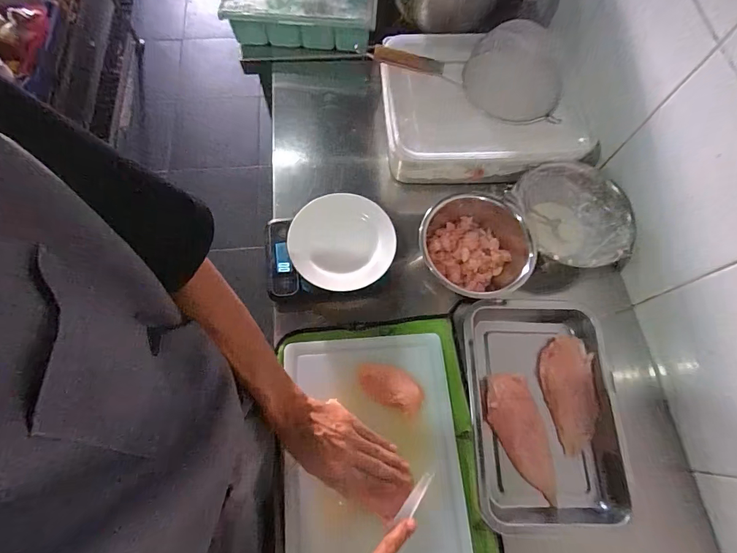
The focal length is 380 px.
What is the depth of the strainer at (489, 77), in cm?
66.4
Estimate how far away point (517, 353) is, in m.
0.54
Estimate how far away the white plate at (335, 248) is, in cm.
61.0
